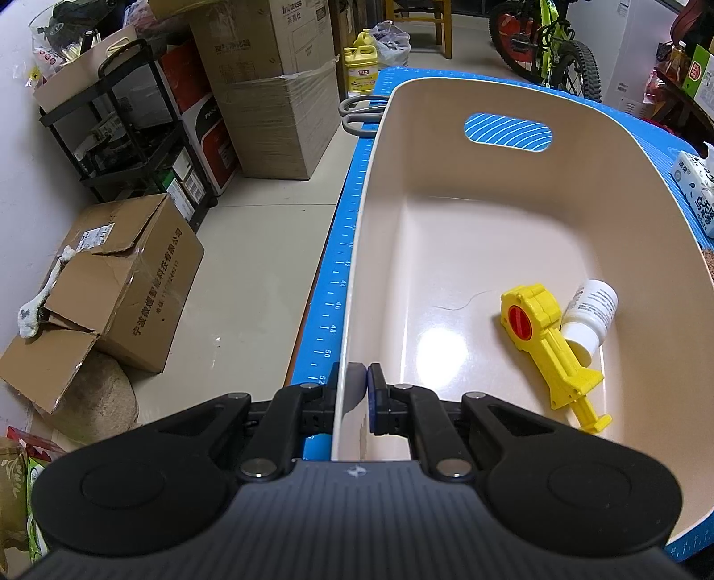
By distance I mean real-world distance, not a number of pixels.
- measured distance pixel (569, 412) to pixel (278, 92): 904 mm.
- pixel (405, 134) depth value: 241 mm.
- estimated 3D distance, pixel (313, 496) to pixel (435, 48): 2254 mm.
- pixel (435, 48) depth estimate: 1619 mm.
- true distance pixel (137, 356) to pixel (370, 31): 1738 mm.
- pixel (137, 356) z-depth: 627 mm.
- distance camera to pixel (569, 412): 185 mm.
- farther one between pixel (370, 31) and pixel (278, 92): Pixel (370, 31).
